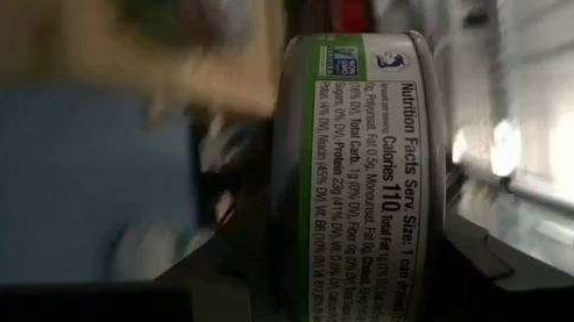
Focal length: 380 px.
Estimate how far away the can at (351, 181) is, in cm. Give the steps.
Physical size ≈ 3.3 cm
Endpoints: (272, 180), (444, 183)
Size in pixels = sqrt((444 - 272)^2 + (183 - 180)^2) = 172 px
Distance from the camera = focal length * physical size / size in pixels = 380 * 3.3 / 172 = 7.3 cm
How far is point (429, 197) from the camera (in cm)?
7.2
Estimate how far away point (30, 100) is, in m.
0.305
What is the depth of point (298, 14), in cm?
321.9
